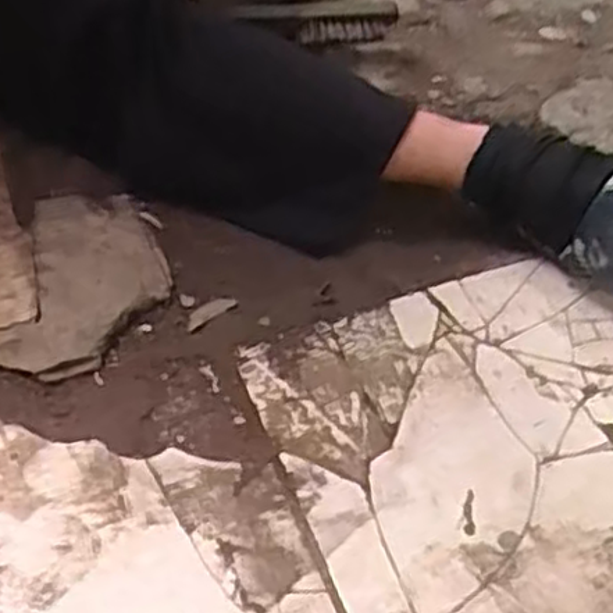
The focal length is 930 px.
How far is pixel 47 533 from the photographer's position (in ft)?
2.368

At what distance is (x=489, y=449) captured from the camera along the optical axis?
2.590 feet

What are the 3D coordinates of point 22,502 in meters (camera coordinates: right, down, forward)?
(-0.228, 0.158, 0.737)

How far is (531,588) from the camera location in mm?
713

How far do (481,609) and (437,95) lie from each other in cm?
58.1

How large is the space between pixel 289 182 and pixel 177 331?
0.876ft

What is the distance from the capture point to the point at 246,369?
2.740 ft

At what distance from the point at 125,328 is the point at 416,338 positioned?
0.869ft

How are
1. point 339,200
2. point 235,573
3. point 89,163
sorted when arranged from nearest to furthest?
point 235,573, point 339,200, point 89,163

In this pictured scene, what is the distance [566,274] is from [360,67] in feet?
1.221

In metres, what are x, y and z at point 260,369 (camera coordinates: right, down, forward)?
(-0.041, 0.056, 0.836)

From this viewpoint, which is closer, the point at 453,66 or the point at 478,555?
the point at 478,555

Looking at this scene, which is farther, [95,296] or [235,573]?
[95,296]

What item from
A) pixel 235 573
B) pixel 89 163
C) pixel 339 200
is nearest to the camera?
pixel 235 573

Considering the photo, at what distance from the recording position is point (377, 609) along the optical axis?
2.291 feet

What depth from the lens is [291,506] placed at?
2.453ft

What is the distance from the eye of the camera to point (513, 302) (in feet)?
2.911

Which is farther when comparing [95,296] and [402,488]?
[95,296]

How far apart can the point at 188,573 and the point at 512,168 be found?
1.512ft

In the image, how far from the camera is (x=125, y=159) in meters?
1.012

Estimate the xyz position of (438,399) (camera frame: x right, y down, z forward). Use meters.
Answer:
(0.113, 0.080, 0.818)

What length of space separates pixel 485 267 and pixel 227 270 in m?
0.247

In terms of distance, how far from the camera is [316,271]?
0.899 metres
